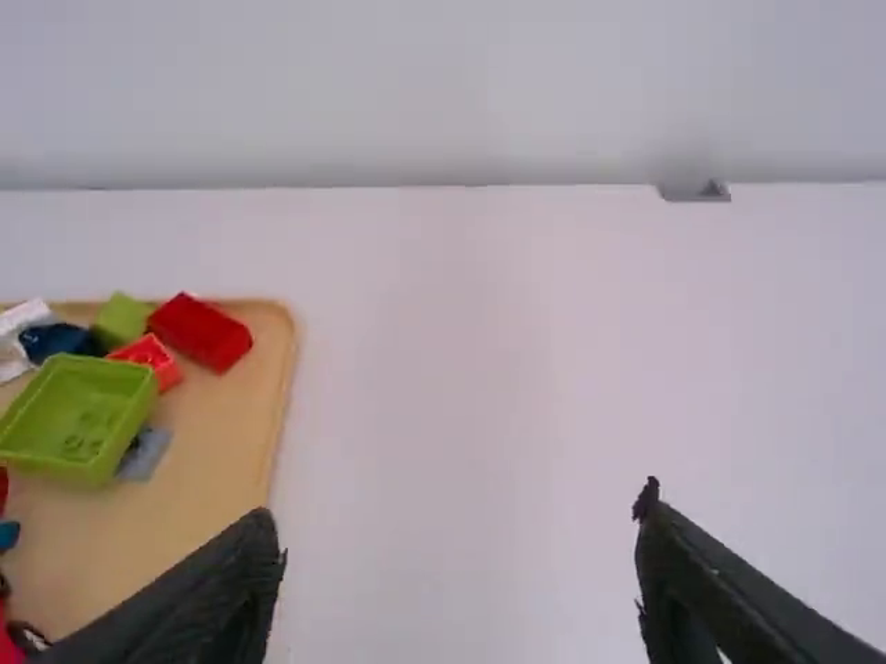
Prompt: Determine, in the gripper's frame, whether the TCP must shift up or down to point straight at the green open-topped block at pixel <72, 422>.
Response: For pointing at the green open-topped block at pixel <72, 422>, the required vertical shift in gripper coordinates is down.

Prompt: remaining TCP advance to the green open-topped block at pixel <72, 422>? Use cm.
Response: The axial distance from the jaws to the green open-topped block at pixel <72, 422> is 17.3cm.

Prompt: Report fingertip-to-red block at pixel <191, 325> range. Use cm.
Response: The red block at pixel <191, 325> is located 31.8cm from the end effector's fingertips.

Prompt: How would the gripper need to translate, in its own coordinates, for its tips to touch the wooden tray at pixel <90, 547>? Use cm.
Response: Expressed in the hand's own frame, the displacement to the wooden tray is 19.2cm left, 15.0cm down and 13.3cm forward.

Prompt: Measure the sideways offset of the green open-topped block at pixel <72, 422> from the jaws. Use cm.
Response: The left-right offset of the green open-topped block at pixel <72, 422> with respect to the end effector is 21.0cm left.

